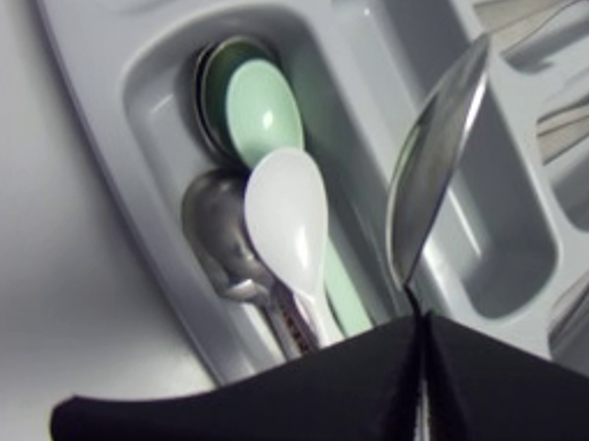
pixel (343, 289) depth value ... 166 millimeters
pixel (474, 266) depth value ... 191 millimeters
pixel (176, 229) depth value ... 137 millimeters
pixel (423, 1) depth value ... 164 millimeters
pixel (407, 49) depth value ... 179 millimeters
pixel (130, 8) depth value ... 161 millimeters
